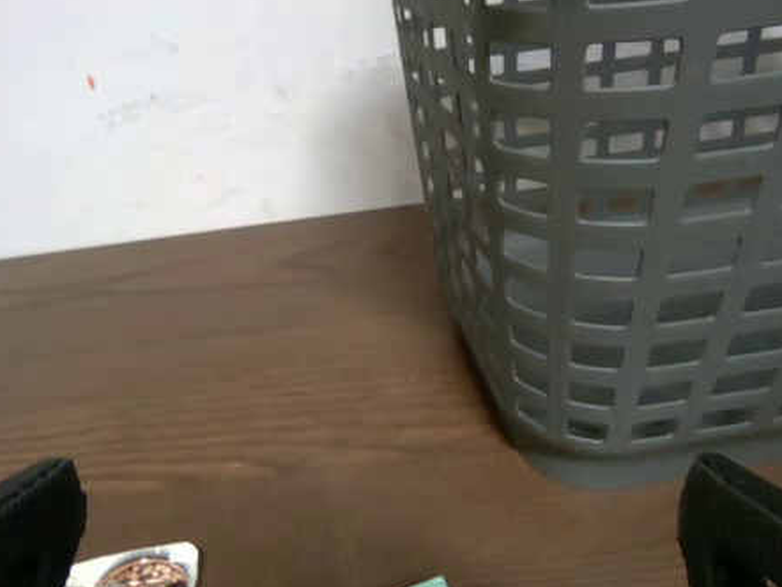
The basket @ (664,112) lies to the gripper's right.
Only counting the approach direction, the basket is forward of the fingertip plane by 4.0 inches.
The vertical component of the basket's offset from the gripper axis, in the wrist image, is 1.8 inches up.
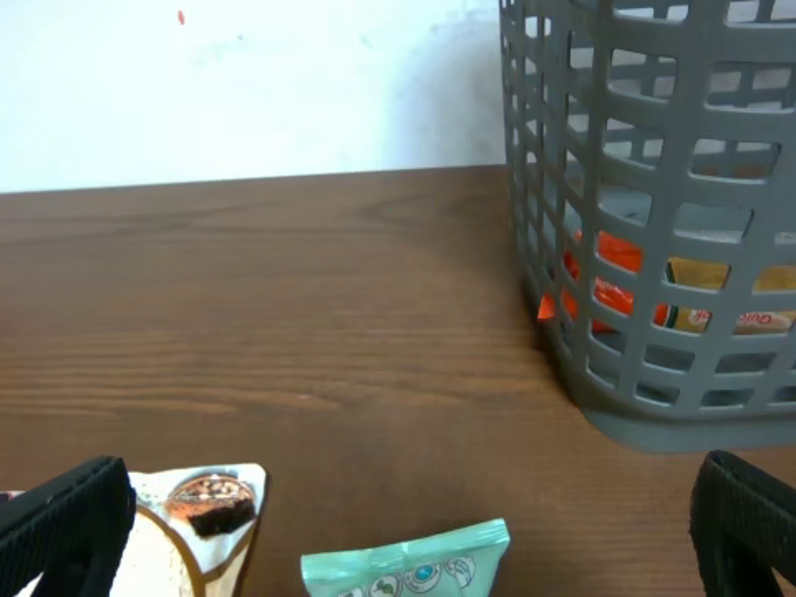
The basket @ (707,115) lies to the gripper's right.
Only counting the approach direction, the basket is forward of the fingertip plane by 3.8 inches.
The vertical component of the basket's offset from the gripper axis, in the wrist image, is 2.0 inches up.
